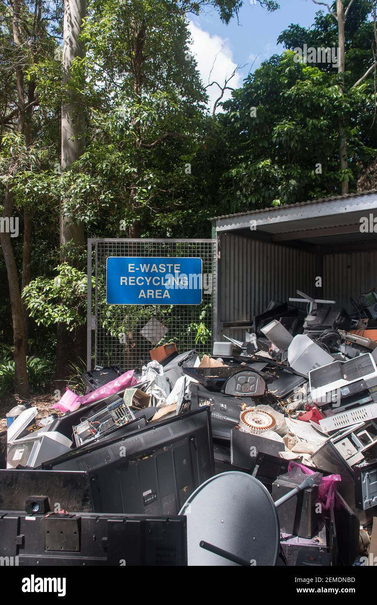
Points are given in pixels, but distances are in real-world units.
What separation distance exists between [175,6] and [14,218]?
5527 millimetres

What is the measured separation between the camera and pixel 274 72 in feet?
26.7

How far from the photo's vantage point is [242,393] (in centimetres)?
416

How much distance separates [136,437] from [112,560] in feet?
2.17

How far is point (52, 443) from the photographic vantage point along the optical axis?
3.30m

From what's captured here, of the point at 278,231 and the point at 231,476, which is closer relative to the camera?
the point at 231,476

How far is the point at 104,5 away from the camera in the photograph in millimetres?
7105

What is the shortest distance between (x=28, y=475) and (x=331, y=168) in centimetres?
865

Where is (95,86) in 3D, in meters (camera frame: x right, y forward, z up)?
(-1.65, 7.33, 3.85)

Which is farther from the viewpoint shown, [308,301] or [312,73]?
[312,73]

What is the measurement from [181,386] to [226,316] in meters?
2.25

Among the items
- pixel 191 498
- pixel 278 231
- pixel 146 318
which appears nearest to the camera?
pixel 191 498

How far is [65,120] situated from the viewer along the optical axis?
25.5 ft

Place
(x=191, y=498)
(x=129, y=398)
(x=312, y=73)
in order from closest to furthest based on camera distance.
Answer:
1. (x=191, y=498)
2. (x=129, y=398)
3. (x=312, y=73)

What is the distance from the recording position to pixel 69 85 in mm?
7090

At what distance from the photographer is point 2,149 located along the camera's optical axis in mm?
7918

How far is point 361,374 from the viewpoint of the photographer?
4.11 m

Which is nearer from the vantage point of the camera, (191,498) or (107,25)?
(191,498)

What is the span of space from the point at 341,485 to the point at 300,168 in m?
6.40

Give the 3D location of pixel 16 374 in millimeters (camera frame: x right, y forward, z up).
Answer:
(-3454, 8281, -1440)

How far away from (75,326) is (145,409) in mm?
4066

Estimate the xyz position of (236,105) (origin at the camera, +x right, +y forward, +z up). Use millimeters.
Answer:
(993, 8578, 4112)

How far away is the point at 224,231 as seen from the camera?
20.6 ft
